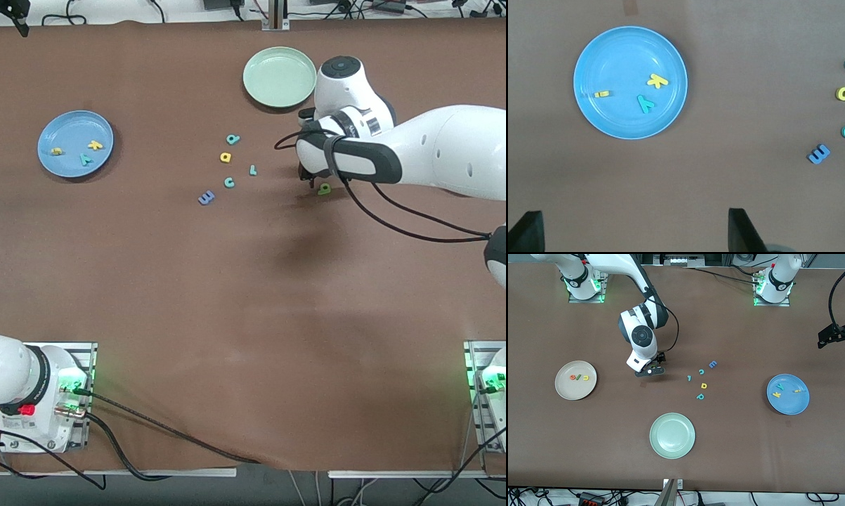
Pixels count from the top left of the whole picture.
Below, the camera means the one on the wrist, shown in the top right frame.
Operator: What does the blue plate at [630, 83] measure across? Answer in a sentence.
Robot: The blue plate at [630, 83] is approximately 8 in in width.
